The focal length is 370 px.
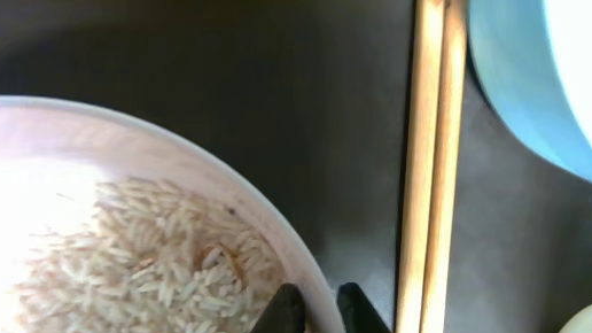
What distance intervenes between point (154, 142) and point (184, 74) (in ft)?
0.08

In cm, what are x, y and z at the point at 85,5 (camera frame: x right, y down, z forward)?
(-5.6, -4.3, 10.2)

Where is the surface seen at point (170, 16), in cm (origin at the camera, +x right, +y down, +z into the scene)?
(-3.4, -4.1, 10.5)

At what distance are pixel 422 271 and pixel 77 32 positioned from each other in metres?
0.12

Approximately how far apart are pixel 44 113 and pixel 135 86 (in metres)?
0.03

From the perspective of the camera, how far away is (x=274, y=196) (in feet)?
0.37

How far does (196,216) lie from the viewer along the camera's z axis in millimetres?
102

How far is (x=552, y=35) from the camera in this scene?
66 millimetres

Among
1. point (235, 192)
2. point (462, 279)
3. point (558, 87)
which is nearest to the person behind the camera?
point (558, 87)

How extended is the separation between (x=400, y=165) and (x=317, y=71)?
39mm

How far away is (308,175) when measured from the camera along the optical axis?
113 millimetres

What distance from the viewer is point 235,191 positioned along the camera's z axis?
9.8 centimetres

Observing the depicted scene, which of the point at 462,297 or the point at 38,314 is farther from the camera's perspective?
the point at 462,297

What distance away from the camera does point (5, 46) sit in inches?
3.98

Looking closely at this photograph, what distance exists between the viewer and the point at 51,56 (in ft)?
0.34

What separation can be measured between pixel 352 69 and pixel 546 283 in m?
0.10

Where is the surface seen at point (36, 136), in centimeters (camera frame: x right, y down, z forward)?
(-6.2, -0.7, 9.1)

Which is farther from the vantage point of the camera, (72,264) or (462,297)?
(462,297)

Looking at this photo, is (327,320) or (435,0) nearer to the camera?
(327,320)

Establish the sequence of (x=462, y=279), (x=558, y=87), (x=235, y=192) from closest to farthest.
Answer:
(x=558, y=87) → (x=235, y=192) → (x=462, y=279)

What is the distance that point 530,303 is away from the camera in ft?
0.41

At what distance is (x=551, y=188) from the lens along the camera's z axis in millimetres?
123

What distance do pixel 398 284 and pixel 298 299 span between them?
0.155 feet
